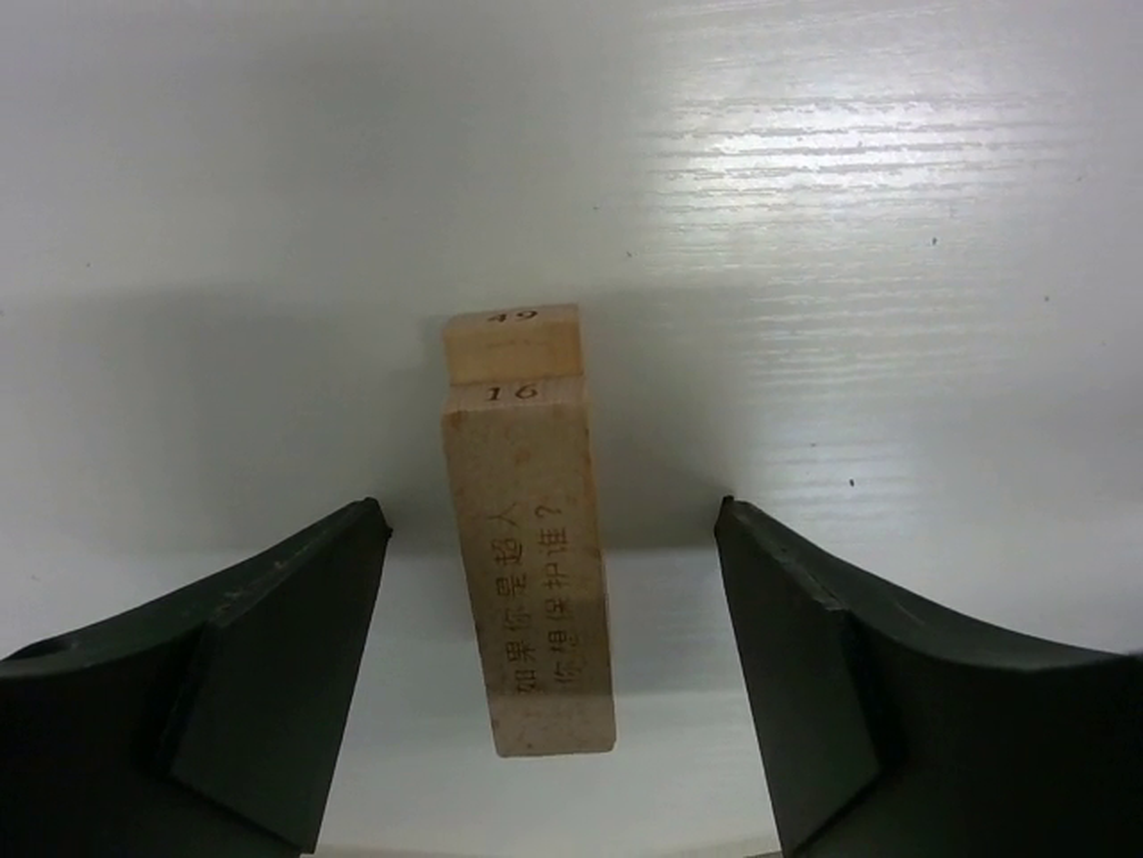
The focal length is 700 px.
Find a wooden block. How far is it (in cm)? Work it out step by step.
Pixel: (522, 344)
Endpoints: (444, 350), (580, 339)
Apparent span = √((580 − 444)² + (350 − 339)²) = 136 px
Real span ≈ 2.4 cm
Depth = focal length × real span / apparent span = 700 × 2.4 / 136 = 12.4 cm
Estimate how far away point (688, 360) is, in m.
0.138
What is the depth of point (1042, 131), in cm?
12.3
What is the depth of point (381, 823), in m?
0.183
